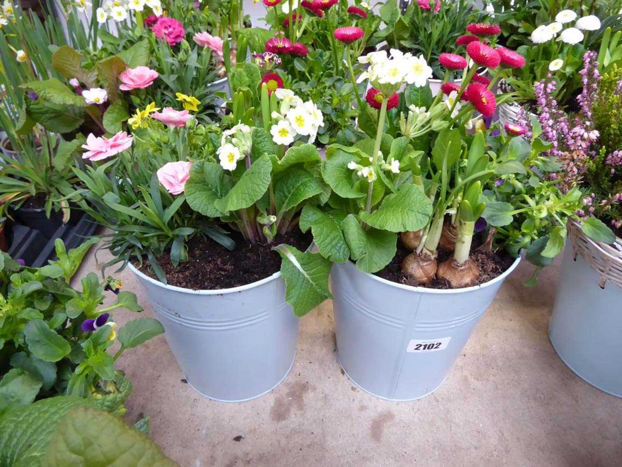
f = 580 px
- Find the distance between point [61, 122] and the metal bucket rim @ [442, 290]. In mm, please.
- Roughly 683 mm.
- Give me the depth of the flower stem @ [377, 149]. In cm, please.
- Roughly 64.0 cm.
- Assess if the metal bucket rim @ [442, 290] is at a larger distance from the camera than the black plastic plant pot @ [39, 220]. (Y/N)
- N.
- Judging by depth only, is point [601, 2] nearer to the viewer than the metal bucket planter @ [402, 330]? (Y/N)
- N.
